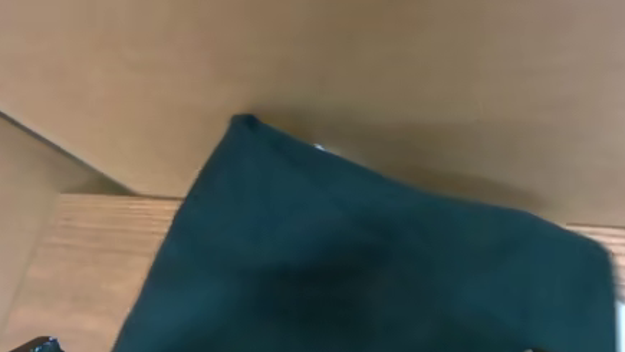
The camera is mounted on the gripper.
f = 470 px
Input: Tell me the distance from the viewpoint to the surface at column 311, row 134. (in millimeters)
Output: 247 millimeters
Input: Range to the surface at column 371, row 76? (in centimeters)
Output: 19.3 centimeters
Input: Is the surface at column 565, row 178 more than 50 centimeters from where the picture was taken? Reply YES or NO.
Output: NO
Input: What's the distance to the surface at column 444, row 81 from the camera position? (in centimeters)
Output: 18.9 centimeters
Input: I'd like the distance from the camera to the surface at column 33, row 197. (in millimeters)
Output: 411 millimeters
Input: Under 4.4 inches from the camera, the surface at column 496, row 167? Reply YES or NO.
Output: NO
